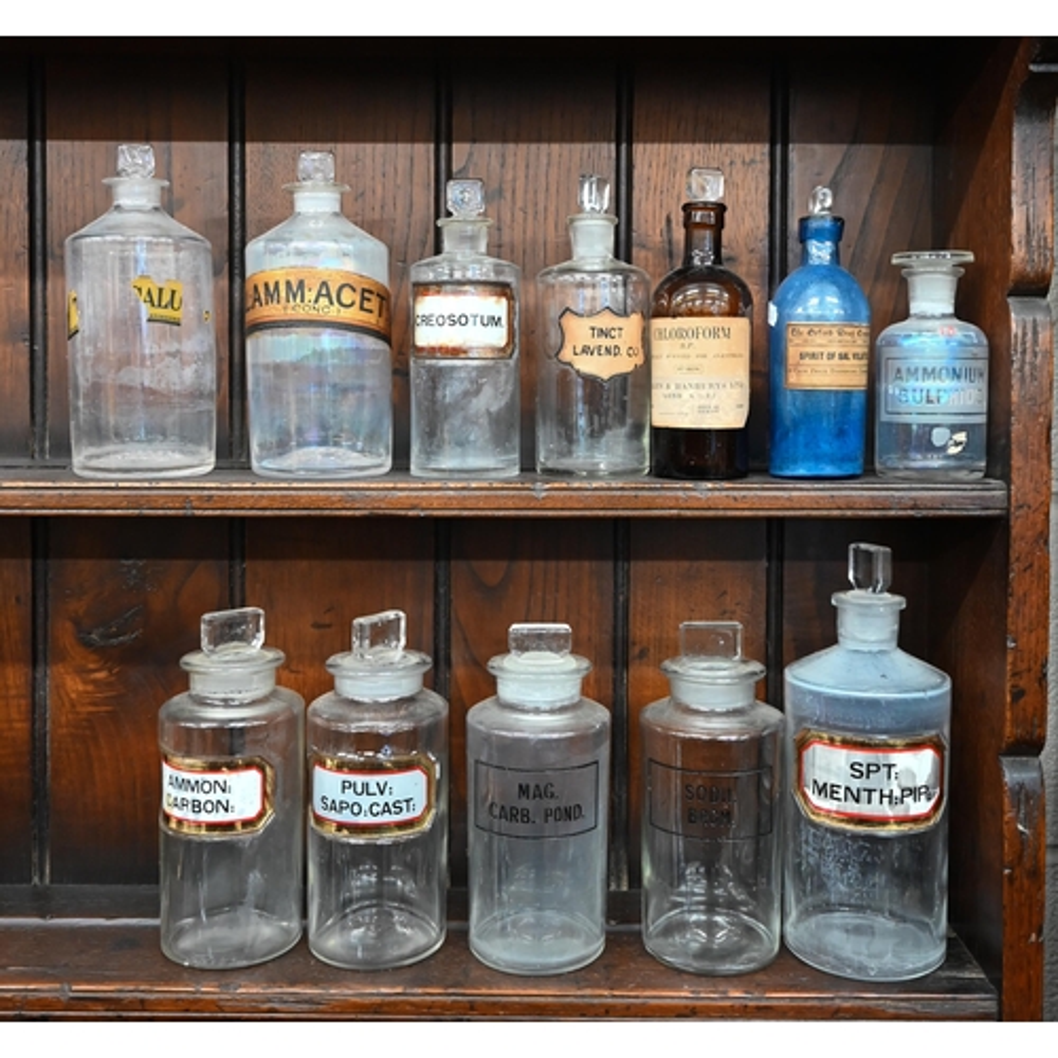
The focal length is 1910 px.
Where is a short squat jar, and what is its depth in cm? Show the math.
Pixel: (377, 805)
Opposite edges: (373, 965), (381, 614)
Size in the image = sqrt((381 - 373)^2 + (965 - 614)^2) = 351 px
Actual size: about 20.7 cm
Distance = focal length * actual size / size in the image = 1910 * 20.7 / 351 = 112.6 cm
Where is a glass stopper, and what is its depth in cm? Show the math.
Pixel: (233, 629)
Opposite edges: (202, 635), (263, 623)
Size in the image = sqrt((263 - 202)^2 + (635 - 623)^2) = 62 px
Actual size: about 3.7 cm
Distance = focal length * actual size / size in the image = 1910 * 3.7 / 62 = 114.0 cm
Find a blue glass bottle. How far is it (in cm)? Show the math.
Pixel: (819, 358)
Opposite edges: (817, 477), (822, 189)
Size in the image = sqrt((822 - 817)^2 + (477 - 189)^2) = 288 px
Actual size: about 16.7 cm
Distance = focal length * actual size / size in the image = 1910 * 16.7 / 288 = 110.8 cm
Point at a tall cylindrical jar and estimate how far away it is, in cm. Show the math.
Pixel: (868, 794)
Opposite edges: (864, 544), (872, 980)
Size in the image = sqrt((872 - 864)^2 + (980 - 544)^2) = 436 px
Actual size: about 25.5 cm
Distance = focal length * actual size / size in the image = 1910 * 25.5 / 436 = 111.7 cm
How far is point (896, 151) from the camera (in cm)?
119.5
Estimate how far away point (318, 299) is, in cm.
109.0
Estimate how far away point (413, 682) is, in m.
1.13
